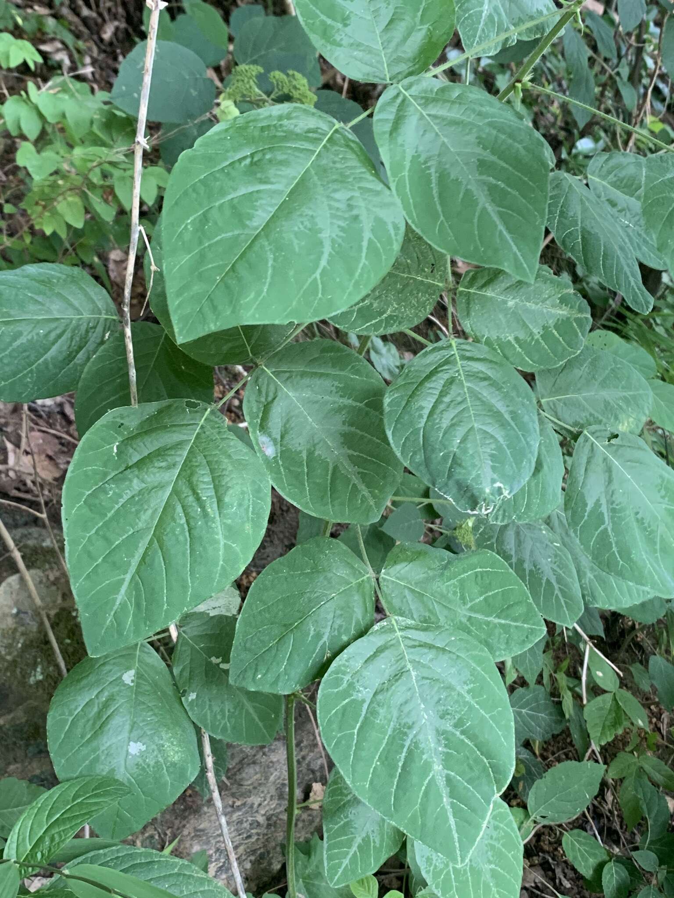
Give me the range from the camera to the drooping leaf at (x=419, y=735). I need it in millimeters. 292 mm
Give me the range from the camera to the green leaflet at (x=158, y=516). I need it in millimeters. 273 mm
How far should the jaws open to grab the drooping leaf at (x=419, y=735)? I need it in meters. 0.071 m
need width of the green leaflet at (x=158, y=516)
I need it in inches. 2.9 in
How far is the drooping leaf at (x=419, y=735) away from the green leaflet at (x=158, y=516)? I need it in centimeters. 13.1 cm
